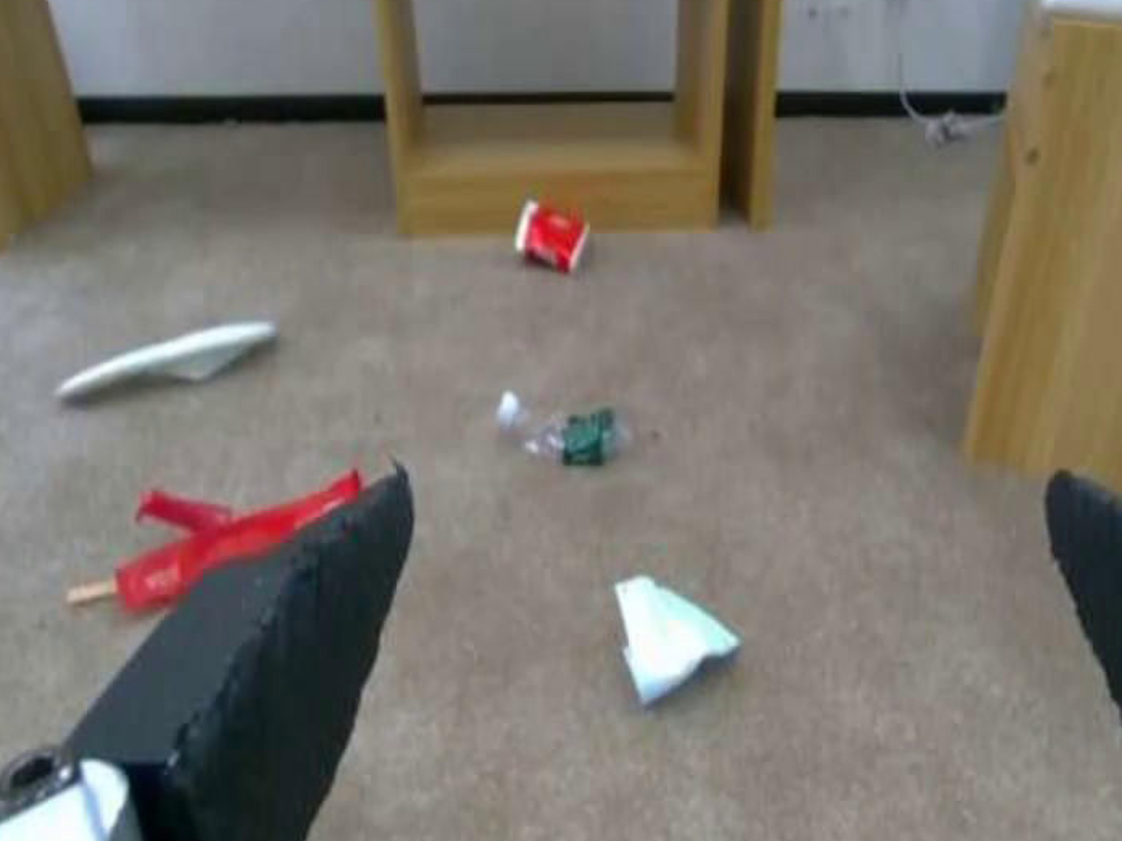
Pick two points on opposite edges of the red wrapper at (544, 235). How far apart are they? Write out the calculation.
Physical size: about 11.3 cm
Edges: (520, 227), (584, 249)
Apparent size = sqrt((584 - 520)^2 + (249 - 227)^2) = 68 px
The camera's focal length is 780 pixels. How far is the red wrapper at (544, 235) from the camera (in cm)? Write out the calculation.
Distance from the camera = focal length * physical size / apparent size = 780 * 11.3 / 68 = 129.6 cm
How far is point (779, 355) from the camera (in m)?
1.16
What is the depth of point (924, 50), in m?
2.04
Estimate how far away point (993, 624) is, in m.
0.79
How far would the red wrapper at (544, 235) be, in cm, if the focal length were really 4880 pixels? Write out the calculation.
Distance from the camera = focal length * physical size / apparent size = 4880 * 11.3 / 68 = 810.9 cm
